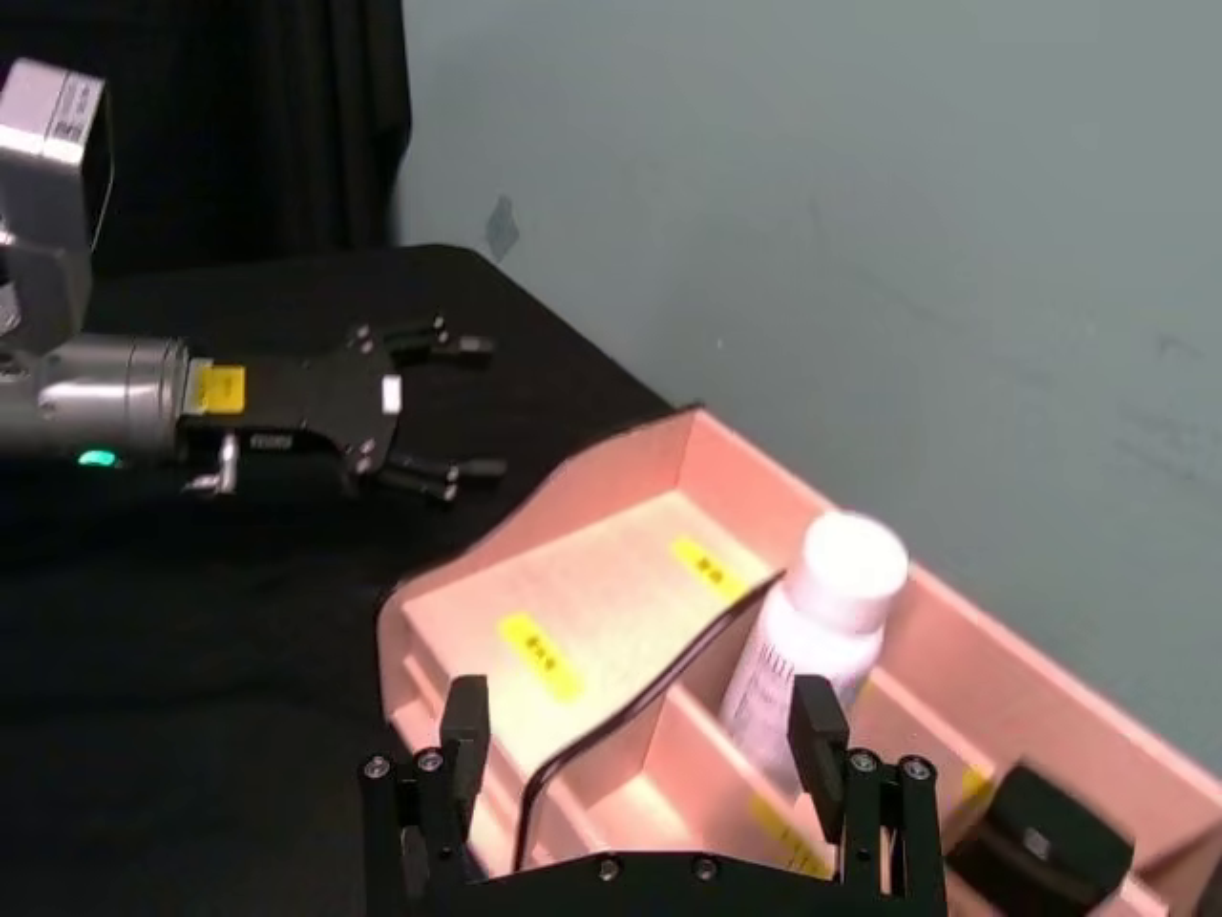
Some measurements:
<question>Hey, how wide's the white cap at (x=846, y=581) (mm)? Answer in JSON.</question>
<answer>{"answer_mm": 32}</answer>
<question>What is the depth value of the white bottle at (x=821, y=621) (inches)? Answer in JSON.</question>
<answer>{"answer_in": 9.7}</answer>
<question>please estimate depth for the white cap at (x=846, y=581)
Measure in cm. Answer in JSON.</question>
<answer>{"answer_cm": 23.7}</answer>
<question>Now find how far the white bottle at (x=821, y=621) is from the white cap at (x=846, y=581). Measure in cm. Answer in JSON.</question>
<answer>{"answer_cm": 1.9}</answer>
